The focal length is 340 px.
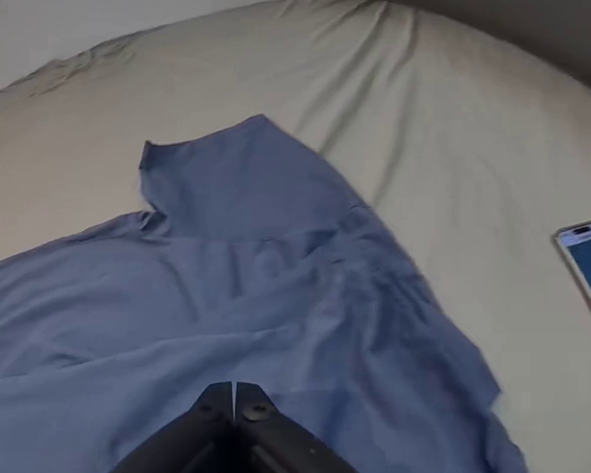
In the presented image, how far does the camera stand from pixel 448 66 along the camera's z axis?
0.536m

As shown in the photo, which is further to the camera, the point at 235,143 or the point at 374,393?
the point at 235,143

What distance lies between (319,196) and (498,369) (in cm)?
20.8

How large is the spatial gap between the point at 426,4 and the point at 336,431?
1111 mm

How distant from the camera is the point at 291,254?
27.4 centimetres

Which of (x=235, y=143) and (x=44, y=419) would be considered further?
(x=235, y=143)

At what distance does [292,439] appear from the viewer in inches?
2.78

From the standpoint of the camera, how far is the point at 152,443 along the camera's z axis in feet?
0.211

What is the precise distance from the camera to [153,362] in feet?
0.697

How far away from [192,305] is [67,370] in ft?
0.364

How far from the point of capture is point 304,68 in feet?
1.814

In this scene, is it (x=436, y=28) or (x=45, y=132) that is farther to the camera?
(x=436, y=28)

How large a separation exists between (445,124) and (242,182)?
267mm

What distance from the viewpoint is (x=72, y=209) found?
0.350m

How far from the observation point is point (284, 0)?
3.593 ft

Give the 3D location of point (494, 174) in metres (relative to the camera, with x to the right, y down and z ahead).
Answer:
(0.218, -0.066, 0.333)

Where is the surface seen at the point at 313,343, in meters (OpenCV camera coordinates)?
(0.013, 0.070, 0.218)

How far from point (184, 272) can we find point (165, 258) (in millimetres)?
28

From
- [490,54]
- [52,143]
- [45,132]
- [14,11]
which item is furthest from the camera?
[14,11]

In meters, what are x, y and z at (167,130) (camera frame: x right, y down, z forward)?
(-0.178, -0.152, 0.449)

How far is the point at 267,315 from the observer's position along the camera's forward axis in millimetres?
239

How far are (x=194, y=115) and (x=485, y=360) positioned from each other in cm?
46.5

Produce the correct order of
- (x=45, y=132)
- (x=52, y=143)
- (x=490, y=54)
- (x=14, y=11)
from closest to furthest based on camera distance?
(x=52, y=143), (x=45, y=132), (x=490, y=54), (x=14, y=11)
